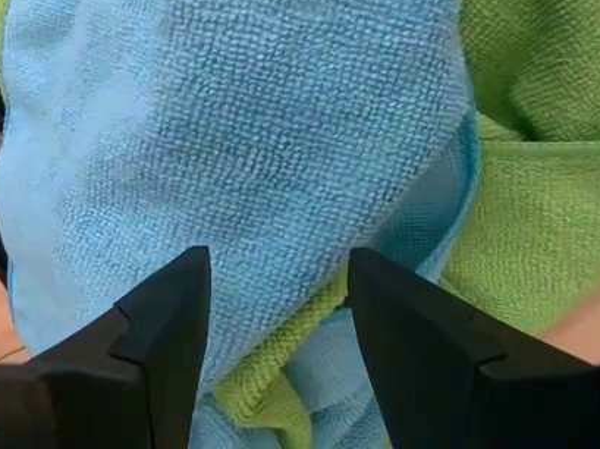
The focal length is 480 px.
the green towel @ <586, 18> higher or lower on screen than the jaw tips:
higher
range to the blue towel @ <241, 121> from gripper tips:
36 millimeters
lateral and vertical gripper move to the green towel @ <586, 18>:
right 85 millimeters / up 55 millimeters
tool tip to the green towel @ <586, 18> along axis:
42 millimeters
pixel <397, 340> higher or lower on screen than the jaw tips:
lower
